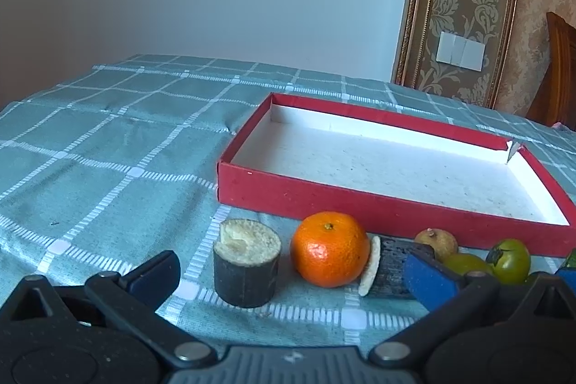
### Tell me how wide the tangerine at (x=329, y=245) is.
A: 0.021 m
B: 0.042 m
B

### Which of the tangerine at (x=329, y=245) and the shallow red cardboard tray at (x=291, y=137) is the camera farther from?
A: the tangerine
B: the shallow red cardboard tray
B

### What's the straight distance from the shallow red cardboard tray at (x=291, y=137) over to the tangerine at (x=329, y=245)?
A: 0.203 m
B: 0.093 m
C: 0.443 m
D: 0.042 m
A

